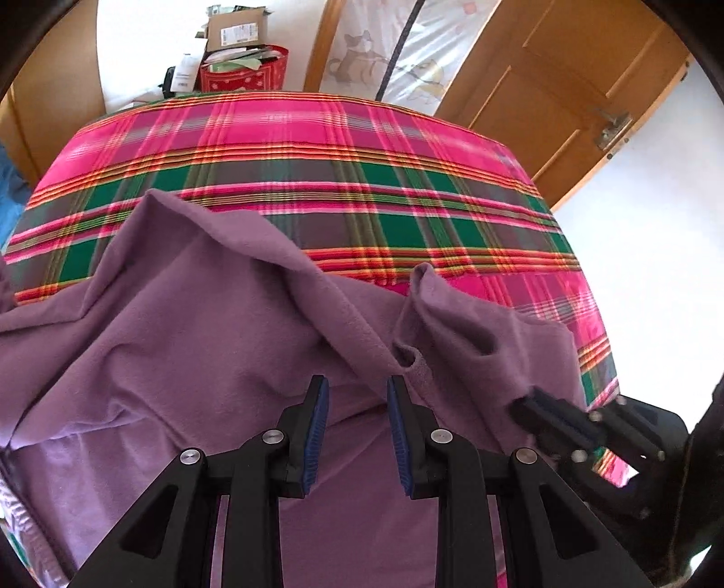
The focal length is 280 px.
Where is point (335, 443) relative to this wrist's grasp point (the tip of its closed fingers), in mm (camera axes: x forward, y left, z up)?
(9, 13, -37)

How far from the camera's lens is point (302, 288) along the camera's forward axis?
0.409ft

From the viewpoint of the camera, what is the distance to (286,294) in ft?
0.42

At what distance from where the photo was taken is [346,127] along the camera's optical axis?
11.05 inches

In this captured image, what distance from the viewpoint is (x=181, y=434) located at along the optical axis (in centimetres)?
9.3

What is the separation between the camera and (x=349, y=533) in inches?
4.66

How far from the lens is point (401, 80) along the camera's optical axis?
1144 millimetres

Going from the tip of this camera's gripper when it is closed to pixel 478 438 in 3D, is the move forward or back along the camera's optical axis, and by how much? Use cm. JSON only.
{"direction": "forward", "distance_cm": 2.3}

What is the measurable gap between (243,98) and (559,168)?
0.98 meters

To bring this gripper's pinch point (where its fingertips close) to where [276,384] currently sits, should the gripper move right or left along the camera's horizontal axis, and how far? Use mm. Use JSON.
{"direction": "left", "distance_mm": 38}

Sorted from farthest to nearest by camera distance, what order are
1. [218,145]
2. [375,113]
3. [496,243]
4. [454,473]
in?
[375,113] → [496,243] → [218,145] → [454,473]

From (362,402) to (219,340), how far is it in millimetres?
79

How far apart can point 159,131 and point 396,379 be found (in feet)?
1.15

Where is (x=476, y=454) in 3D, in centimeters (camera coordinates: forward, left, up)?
(6.7, -3.3, -4.1)

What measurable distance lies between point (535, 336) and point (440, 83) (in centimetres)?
169.7

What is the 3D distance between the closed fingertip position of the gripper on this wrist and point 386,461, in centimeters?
5.3

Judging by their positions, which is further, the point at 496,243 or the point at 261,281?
the point at 496,243

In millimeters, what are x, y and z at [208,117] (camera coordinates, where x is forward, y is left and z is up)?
(232, 179, 228)

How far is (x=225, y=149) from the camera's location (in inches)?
8.55

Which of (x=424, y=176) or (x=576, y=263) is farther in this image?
(x=576, y=263)

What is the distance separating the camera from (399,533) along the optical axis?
123 millimetres

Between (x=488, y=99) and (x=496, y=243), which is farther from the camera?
(x=488, y=99)

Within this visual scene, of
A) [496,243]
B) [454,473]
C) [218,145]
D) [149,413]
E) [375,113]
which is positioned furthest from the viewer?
[375,113]

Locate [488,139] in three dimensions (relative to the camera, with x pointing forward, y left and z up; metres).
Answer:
(0.408, -0.237, 0.320)

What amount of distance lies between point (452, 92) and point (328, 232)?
5.341 ft

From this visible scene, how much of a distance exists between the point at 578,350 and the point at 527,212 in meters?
0.20

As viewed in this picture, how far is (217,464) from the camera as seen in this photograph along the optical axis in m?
0.07
